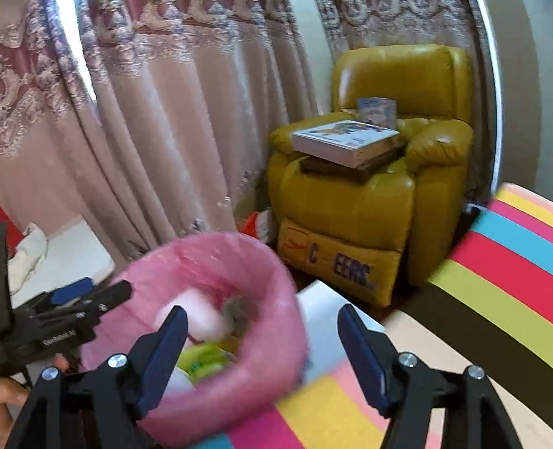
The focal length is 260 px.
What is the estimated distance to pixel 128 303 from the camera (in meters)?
0.28

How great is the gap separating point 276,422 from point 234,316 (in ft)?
0.66

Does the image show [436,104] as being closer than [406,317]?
No

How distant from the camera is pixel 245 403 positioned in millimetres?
150

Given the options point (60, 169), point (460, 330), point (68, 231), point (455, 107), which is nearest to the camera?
point (460, 330)

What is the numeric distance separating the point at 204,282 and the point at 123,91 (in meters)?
0.78

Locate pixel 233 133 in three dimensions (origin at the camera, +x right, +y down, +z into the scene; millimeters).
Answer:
(-203, -444, 1176)

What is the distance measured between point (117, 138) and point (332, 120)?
0.98 m

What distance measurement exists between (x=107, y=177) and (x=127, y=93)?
312 mm

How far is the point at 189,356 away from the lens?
0.869 ft

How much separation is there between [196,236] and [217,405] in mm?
227

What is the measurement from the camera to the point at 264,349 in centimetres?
16.5

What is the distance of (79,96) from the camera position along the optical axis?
57.8cm

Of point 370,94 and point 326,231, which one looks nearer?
point 326,231

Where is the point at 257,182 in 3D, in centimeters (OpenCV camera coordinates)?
(-10.0, -22.7, 139.0)

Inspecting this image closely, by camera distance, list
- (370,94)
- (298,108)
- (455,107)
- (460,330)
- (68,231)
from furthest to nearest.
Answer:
1. (298,108)
2. (370,94)
3. (455,107)
4. (68,231)
5. (460,330)

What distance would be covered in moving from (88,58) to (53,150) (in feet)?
1.25

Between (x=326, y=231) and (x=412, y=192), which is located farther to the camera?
(x=326, y=231)

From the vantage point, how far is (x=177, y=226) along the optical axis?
3.186 ft

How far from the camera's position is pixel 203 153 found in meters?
1.04

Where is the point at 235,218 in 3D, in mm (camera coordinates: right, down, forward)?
(-210, -33, 1315)

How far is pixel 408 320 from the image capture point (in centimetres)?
18.8

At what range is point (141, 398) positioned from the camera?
0.06m
